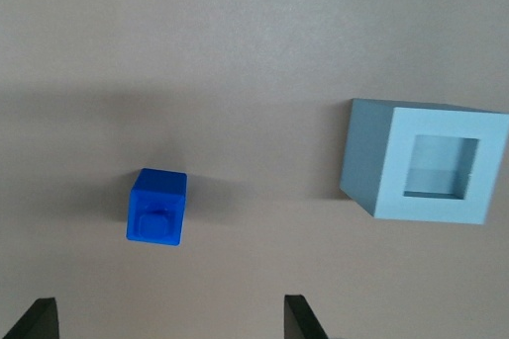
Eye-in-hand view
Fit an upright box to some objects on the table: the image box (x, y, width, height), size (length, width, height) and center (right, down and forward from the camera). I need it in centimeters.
1. blue cube: [127, 168, 60, 78]; [4.7, 4.5, 8.1]; [-8.5, 3.0, 33.6] cm

